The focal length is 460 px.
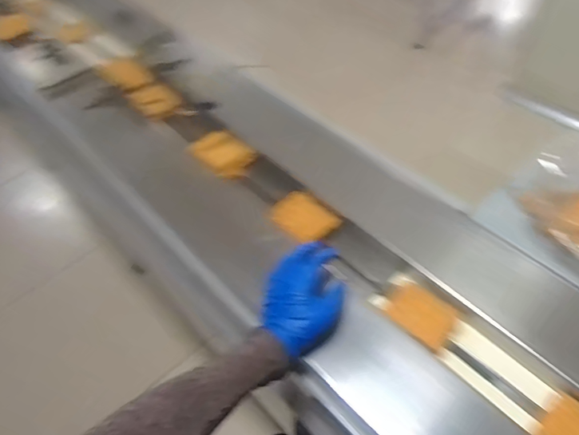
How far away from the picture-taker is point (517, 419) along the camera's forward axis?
20.58 inches

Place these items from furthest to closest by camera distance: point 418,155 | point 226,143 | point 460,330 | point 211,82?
point 418,155 → point 211,82 → point 226,143 → point 460,330

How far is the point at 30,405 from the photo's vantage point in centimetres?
161.5

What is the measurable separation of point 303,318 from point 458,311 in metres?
0.221

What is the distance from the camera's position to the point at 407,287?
0.626m

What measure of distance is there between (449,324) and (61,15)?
1.197m

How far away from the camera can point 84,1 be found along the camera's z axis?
4.136 ft

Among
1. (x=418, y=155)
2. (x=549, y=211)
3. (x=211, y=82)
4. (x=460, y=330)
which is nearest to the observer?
(x=460, y=330)

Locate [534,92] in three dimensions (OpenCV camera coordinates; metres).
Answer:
(1.085, -0.553, 1.994)

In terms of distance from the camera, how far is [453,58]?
7.949 feet

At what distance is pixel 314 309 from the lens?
0.550 metres

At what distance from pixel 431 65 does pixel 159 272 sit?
174.7 cm

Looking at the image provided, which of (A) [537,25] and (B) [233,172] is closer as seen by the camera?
(B) [233,172]

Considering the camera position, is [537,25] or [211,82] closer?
[211,82]

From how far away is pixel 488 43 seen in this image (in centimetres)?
237.5

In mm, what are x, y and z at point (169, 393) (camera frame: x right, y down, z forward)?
(-114, 168, 432)

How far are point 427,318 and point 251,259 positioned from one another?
0.296 meters

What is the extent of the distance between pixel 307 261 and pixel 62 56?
2.661 ft

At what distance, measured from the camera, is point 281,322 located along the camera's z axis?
548mm

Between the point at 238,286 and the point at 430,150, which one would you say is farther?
the point at 430,150

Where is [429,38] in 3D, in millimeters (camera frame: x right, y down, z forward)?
(719, -914, 2351)

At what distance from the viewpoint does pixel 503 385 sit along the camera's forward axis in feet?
1.809

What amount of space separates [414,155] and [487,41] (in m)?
1.375
